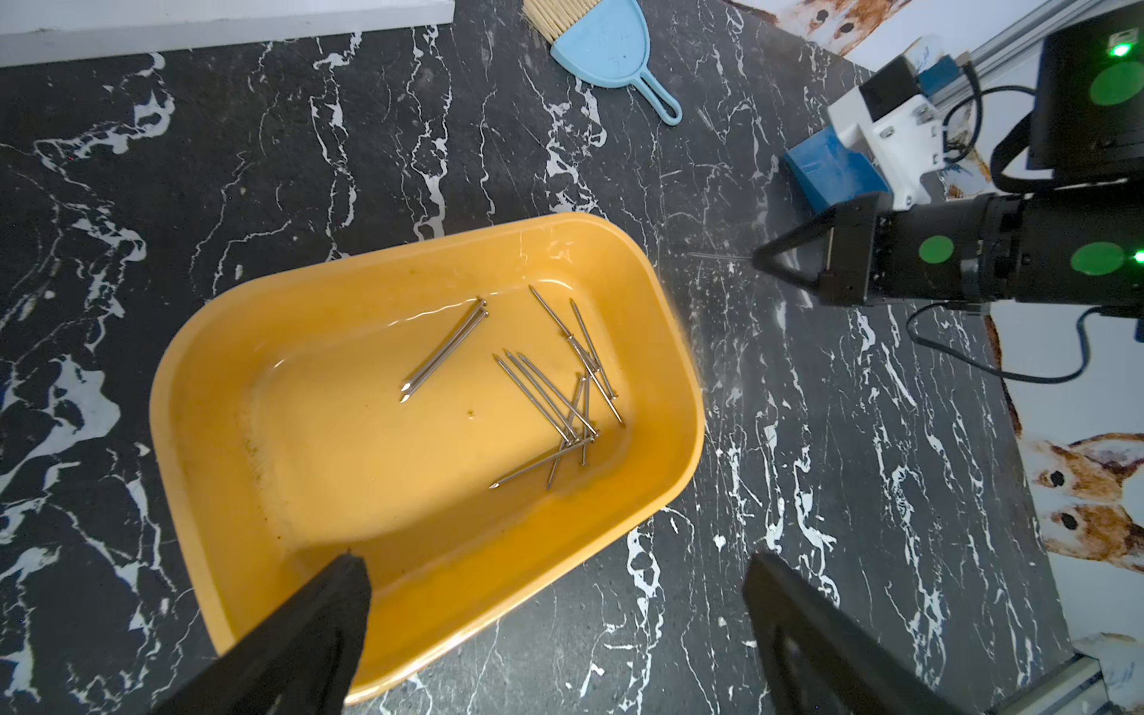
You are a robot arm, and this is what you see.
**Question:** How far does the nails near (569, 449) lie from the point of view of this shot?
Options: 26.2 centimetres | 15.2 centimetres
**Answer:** 26.2 centimetres

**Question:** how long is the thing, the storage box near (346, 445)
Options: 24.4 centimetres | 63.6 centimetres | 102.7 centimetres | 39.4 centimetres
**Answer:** 24.4 centimetres

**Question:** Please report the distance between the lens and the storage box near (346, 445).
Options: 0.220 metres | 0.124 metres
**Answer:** 0.220 metres

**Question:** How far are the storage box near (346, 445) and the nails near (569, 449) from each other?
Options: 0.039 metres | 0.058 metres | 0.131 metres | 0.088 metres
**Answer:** 0.131 metres

